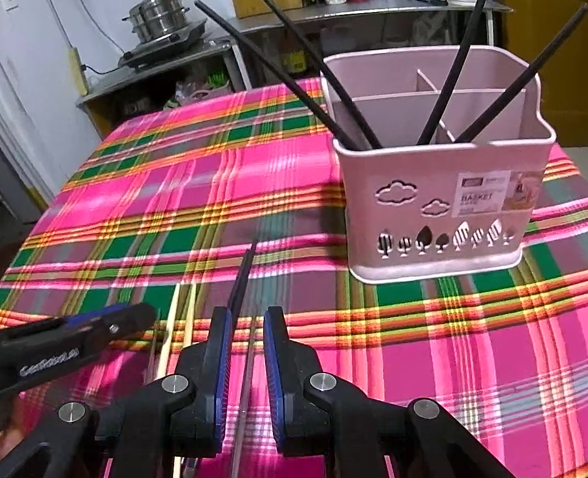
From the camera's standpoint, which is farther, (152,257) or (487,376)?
(152,257)

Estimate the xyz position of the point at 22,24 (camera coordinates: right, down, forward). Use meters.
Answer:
(-1.035, -0.872, 0.793)

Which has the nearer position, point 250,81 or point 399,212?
point 399,212

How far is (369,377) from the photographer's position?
0.648 ft

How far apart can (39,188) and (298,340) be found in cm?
145.8

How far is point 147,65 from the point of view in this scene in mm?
1143

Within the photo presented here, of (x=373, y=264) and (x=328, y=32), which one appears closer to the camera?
(x=373, y=264)

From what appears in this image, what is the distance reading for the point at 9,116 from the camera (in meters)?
0.872

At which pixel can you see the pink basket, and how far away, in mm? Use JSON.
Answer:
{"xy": [436, 205], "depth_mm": 197}

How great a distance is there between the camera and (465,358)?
0.190m

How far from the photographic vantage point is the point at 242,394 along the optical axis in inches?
8.06

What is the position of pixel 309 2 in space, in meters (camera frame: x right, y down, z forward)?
(0.110, -1.066, 1.255)

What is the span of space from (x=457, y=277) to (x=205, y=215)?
0.252 metres

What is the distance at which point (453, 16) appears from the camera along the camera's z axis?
1182 millimetres

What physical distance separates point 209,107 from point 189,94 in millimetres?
780

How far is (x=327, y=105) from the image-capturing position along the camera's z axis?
0.192 meters

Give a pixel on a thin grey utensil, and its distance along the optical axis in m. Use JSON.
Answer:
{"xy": [243, 391], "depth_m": 0.206}

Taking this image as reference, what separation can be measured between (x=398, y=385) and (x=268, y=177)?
0.255m

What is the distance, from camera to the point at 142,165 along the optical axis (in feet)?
1.543
